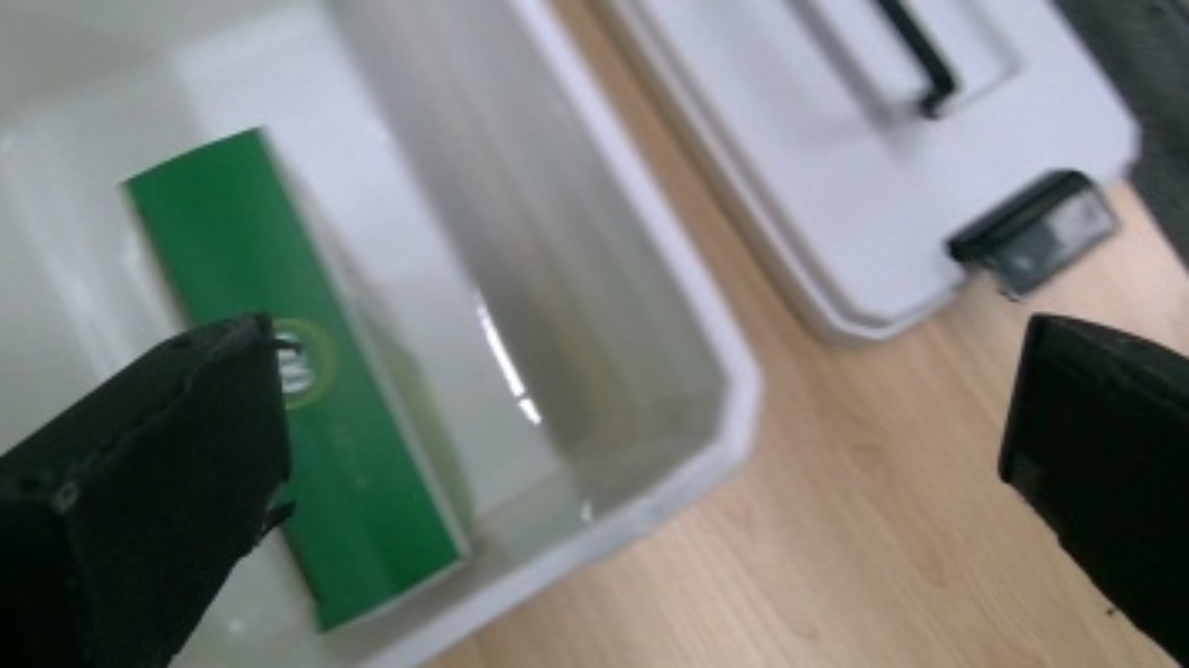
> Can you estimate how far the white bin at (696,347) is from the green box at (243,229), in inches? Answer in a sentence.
The 3D distance between the green box at (243,229) and the white bin at (696,347) comes to 3.9 in.
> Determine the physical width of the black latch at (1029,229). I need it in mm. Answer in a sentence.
A grasp on the black latch at (1029,229) requires a jaw opening of about 33 mm.
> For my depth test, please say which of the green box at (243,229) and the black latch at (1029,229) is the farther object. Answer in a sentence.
Of the green box at (243,229) and the black latch at (1029,229), the camera is farther from the black latch.
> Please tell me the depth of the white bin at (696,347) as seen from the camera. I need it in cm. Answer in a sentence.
The white bin at (696,347) has a depth from the camera of 16.9 cm.
